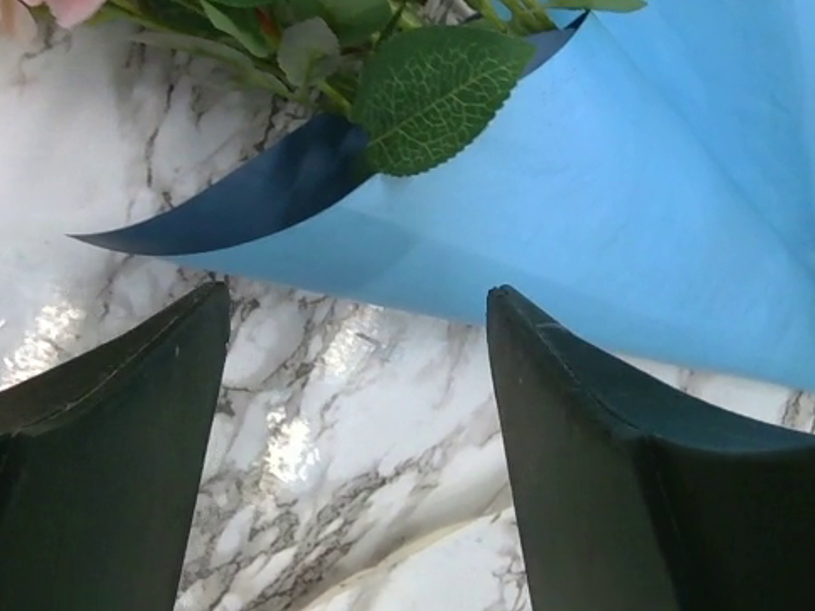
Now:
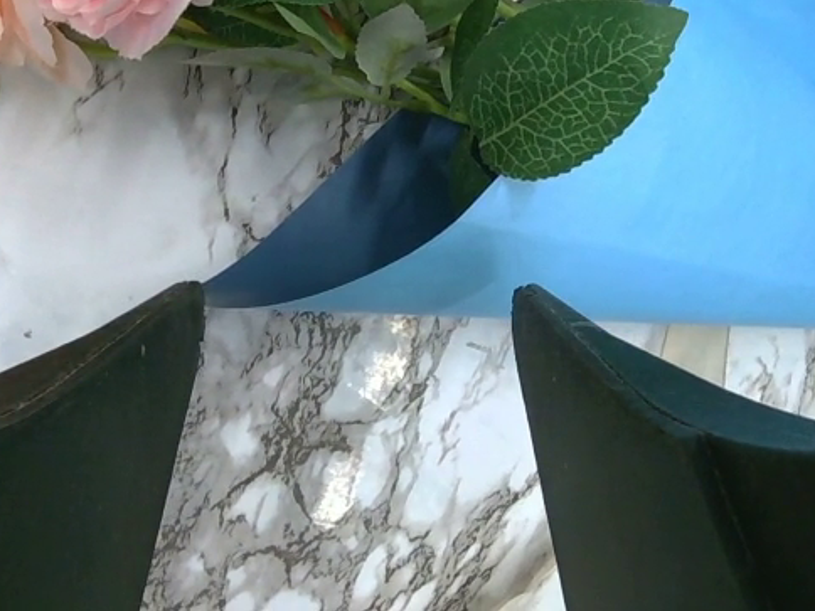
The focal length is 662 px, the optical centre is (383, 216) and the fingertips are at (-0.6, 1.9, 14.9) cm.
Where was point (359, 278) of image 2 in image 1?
[245, 243]
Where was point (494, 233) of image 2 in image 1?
[374, 222]
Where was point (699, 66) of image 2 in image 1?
[585, 106]
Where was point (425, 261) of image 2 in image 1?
[311, 239]
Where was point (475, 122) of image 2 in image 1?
[366, 124]
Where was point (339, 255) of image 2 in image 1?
[246, 233]
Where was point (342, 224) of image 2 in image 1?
[254, 203]
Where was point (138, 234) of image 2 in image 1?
[63, 185]
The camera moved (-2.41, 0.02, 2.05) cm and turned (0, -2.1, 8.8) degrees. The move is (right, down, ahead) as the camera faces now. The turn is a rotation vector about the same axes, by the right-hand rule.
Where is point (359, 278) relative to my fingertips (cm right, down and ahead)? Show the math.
Same point in image 1: (245, 243)
Lens distortion: small
With the camera's turn undone = (245, 243) rotated by (0, 2.1, -8.8) degrees = (276, 262)
Disparity in x = 276 - 359 = -83 px
Pixels from centre = 276 - 383 = -107 px
Depth = (focal length * move right - pixels from centre * move ahead) / disparity = (662 * (-2.41) - (-107) * 2.05) / (-83) = (-1595.42 - (-219.35)) / (-83) = -1376.07 / (-83) = 16.6 cm
Right of the camera = (x - centre x) * depth / focal length = (359 - 383) * 16.6 / 662 = -0.6 cm
Down from the camera = (y - centre y) * depth / focal length = (278 - 216) * 16.6 / 662 = 1.6 cm
From the fingertips = (right, down, depth) - fingertips = (-0.6, 1.6, 16.6) - (-0.6, 1.9, 14.9) = (0.0, -0.3, 1.7) cm
Between the fingers? maybe
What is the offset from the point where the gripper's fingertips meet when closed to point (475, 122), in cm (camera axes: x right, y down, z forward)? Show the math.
Same point in image 1: (366, 124)
Lens distortion: small
With the camera's turn undone = (366, 124) rotated by (0, 2.1, -8.8) degrees = (376, 126)
Disparity in x = 376 - 475 = -99 px
Pixels from centre = 376 - 383 = -7 px
Depth = (focal length * move right - pixels from centre * move ahead) / disparity = (662 * (-2.41) - (-7) * 2.05) / (-99) = (-1595.42 - (-14.35)) / (-99) = -1581.07 / (-99) = 16.0 cm
Right of the camera = (x - centre x) * depth / focal length = (475 - 383) * 16.0 / 662 = 2.2 cm
Down from the camera = (y - centre y) * depth / focal length = (122 - 216) * 16.0 / 662 = -2.3 cm
From the fingertips = (right, down, depth) - fingertips = (2.2, -2.3, 16.0) - (-0.6, 1.9, 14.9) = (2.8, -4.2, 1.1) cm
Between the fingers? no
